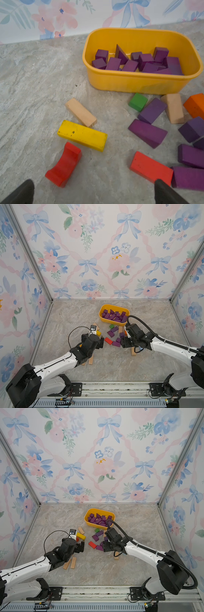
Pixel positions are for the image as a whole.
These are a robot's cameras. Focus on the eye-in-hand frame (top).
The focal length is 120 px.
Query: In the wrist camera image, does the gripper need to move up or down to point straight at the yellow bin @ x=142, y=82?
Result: up
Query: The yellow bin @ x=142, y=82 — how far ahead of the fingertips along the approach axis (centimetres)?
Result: 19.2cm
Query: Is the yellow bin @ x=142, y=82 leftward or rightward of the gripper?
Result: right
